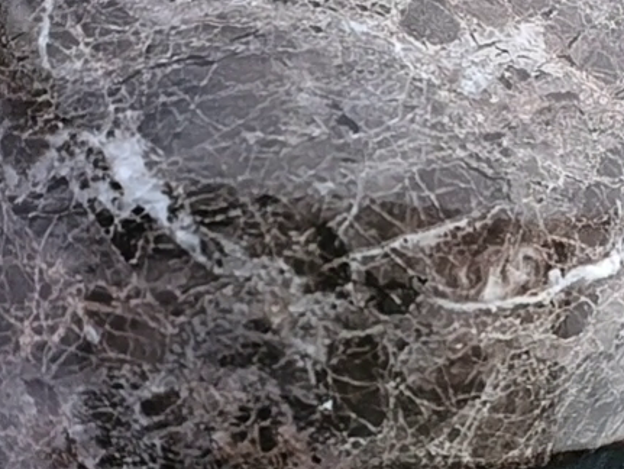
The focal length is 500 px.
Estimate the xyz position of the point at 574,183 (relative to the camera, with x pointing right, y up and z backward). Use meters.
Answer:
(0.072, 0.015, -0.123)

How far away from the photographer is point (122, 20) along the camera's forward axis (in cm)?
9.2

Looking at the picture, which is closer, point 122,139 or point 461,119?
point 122,139

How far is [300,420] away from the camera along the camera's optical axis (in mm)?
98

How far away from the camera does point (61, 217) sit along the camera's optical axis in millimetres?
87

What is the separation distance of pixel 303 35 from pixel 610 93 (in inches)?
3.86

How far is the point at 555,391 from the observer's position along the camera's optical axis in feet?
0.386

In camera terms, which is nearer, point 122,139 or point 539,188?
point 122,139

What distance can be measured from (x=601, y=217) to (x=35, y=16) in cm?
15.2

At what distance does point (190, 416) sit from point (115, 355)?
0.062ft

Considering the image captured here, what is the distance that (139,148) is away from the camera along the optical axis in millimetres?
92

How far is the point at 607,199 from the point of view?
0.127 m

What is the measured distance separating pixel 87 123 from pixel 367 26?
0.213 ft

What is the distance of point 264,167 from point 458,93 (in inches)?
2.03

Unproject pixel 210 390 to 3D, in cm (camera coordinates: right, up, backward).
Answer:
(-2.0, -3.0, -9.3)

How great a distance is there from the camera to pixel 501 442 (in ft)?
0.367

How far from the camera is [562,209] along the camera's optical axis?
121 mm

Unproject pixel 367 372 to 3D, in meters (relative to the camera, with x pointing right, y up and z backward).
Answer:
(0.012, -0.029, -0.102)

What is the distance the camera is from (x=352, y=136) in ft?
0.344

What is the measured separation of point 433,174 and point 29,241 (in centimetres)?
8.7
